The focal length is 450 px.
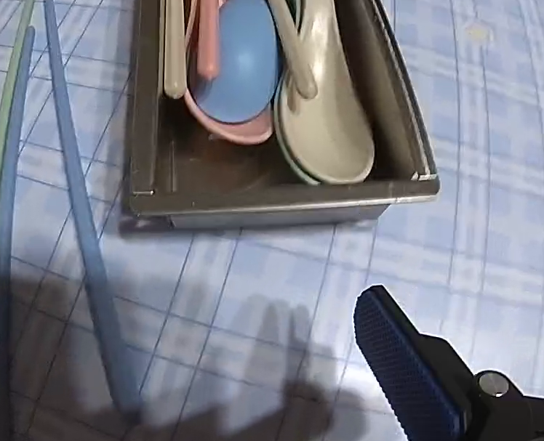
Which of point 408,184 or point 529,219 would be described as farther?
point 529,219

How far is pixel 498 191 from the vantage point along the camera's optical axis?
18.4cm

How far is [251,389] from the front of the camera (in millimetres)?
152

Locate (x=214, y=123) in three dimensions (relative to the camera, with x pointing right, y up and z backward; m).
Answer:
(-0.021, 0.036, -0.161)

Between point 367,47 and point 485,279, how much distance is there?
105mm

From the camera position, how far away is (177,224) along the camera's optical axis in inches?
6.29

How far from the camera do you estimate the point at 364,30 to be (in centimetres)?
16.8

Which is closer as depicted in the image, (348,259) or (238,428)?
(238,428)

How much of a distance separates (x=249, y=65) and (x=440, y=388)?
0.134m

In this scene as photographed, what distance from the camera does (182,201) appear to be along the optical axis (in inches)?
5.09

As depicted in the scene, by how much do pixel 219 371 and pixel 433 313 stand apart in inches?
3.30

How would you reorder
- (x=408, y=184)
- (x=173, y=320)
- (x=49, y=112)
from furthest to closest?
(x=49, y=112)
(x=173, y=320)
(x=408, y=184)

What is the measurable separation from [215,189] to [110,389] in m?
0.086

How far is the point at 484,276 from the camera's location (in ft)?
0.563

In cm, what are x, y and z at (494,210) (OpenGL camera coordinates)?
(10.0, 0.1, -18.1)

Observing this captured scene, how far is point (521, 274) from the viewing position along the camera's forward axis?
173mm

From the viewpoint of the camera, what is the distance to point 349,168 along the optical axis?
15.4cm

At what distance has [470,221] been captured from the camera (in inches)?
7.04

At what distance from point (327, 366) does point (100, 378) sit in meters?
0.082

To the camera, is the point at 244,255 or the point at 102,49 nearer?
the point at 244,255

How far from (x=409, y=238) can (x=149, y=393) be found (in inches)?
4.49

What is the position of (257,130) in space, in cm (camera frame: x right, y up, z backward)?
(-0.5, 3.3, -16.4)

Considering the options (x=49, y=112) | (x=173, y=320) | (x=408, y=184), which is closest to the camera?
(x=408, y=184)
